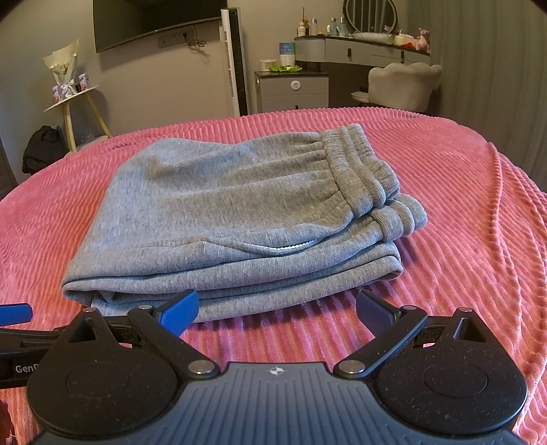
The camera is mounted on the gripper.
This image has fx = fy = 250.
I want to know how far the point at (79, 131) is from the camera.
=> Somewhere near 149.0 centimeters.
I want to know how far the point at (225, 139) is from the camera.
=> Somewhere near 47.5 centimeters.
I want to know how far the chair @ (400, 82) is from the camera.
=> Somewhere near 113.5 centimeters.
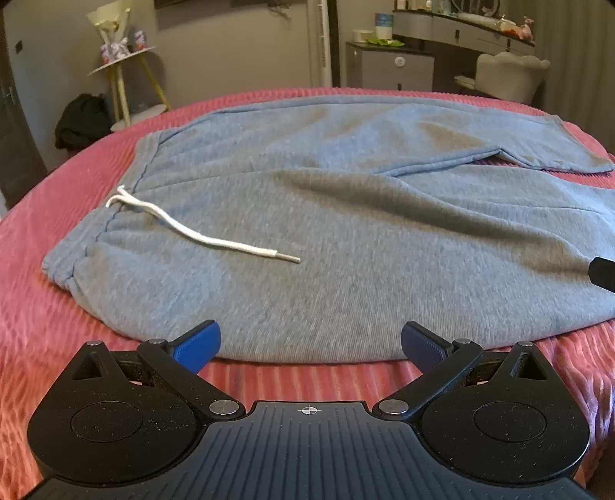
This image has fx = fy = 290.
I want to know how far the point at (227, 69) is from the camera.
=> Somewhere near 152.4 centimeters.
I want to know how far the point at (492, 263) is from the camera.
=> Somewhere near 21.9 centimeters.
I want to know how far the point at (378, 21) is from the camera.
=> Somewhere near 129.6 centimeters.
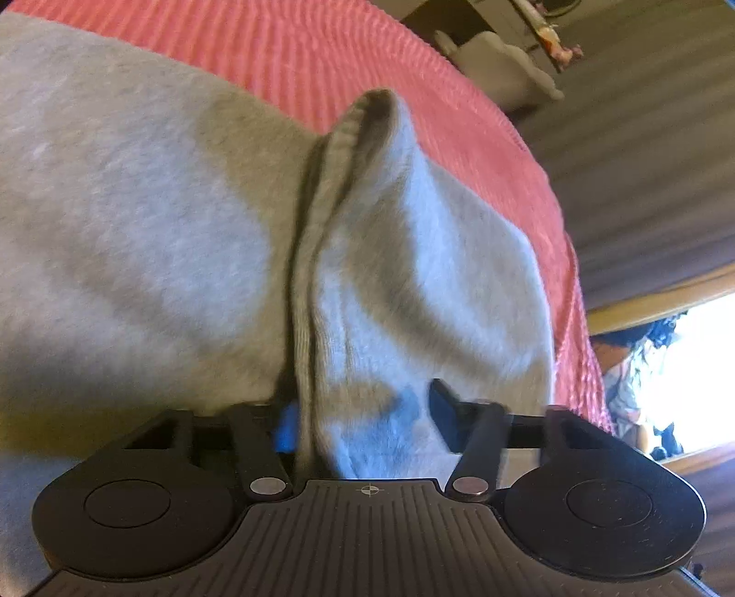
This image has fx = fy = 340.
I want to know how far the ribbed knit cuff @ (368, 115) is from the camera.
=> Somewhere near 14.6 centimeters.
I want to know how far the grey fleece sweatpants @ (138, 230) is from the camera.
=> Somewhere near 9.1 centimeters.
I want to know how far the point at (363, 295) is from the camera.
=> Somewhere near 14.3 centimeters.
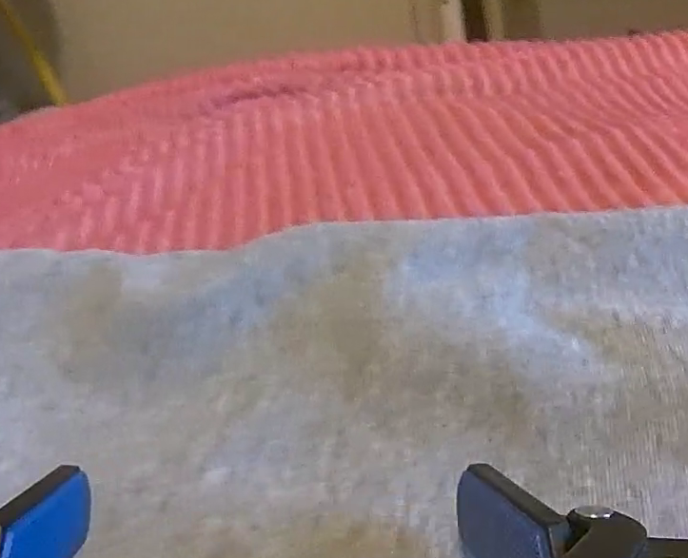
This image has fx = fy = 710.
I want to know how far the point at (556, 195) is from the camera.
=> Somewhere near 33.0 centimeters.
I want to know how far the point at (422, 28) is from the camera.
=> Somewhere near 179.6 centimeters.
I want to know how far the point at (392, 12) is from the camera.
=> Somewhere near 179.2 centimeters.
